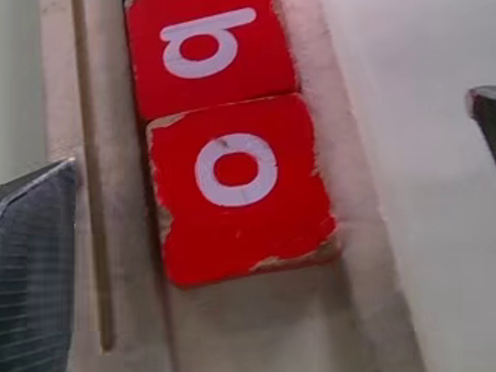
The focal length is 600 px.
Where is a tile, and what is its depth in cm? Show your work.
Position in the image: (239, 188)
Opposite edges: (223, 107), (255, 273)
Apparent size = √((255 − 223)² + (273 − 107)²) = 169 px
Physical size ≈ 3.0 cm
Depth = focal length × physical size / apparent size = 600 × 3.0 / 169 = 10.7 cm
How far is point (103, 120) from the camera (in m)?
0.119
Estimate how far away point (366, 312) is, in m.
0.103
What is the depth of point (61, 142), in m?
0.118
